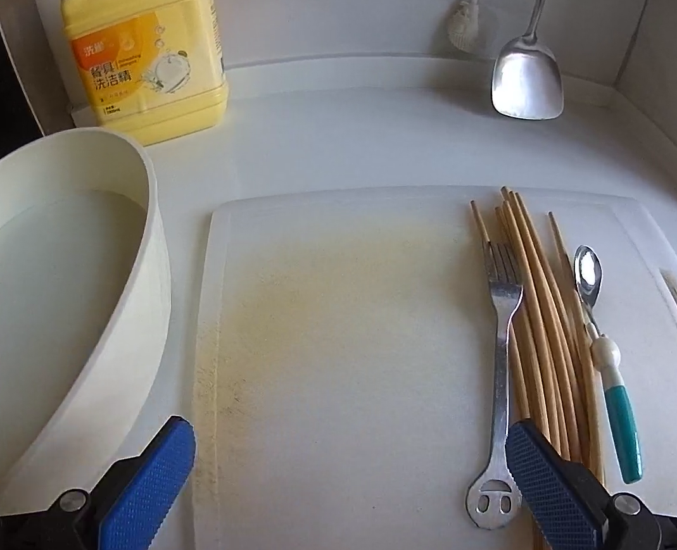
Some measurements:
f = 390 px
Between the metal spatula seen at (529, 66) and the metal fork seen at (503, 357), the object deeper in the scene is the metal spatula.
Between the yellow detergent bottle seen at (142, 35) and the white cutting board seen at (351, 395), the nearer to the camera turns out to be the white cutting board.
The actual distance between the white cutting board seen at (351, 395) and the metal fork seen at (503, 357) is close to 8.5 cm.
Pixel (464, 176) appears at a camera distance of 30.9 cm.
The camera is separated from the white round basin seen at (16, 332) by 19.3 cm.
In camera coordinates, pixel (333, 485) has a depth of 16.0 cm.
